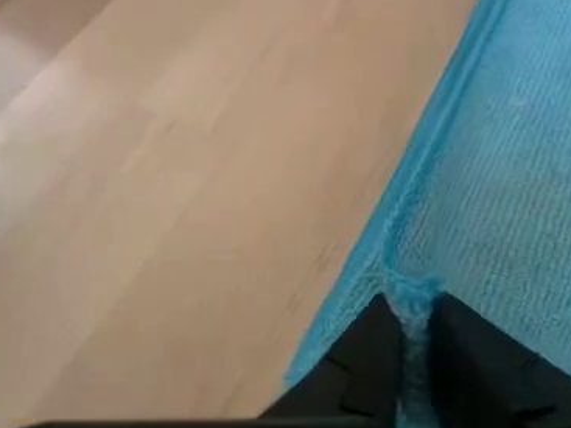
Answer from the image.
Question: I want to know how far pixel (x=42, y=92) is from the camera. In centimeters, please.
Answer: 20.1

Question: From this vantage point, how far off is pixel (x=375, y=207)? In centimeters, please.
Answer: 13.9

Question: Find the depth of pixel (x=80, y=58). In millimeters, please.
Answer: 206

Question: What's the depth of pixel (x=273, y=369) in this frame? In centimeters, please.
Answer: 12.9

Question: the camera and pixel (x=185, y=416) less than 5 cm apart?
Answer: No.

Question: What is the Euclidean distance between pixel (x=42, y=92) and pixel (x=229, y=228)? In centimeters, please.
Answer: 9.9

